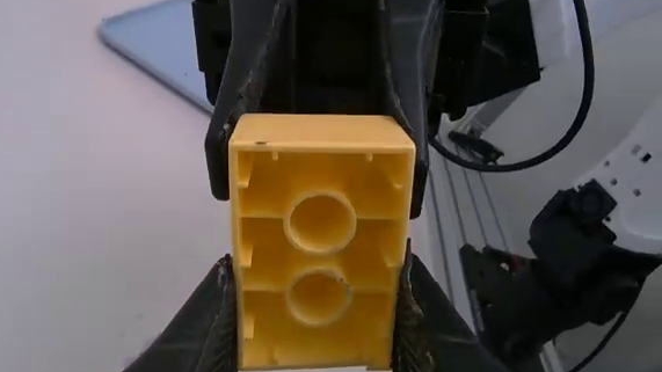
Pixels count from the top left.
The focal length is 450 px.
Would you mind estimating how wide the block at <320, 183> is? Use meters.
0.03
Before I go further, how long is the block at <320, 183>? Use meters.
0.05
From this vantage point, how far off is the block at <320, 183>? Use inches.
3
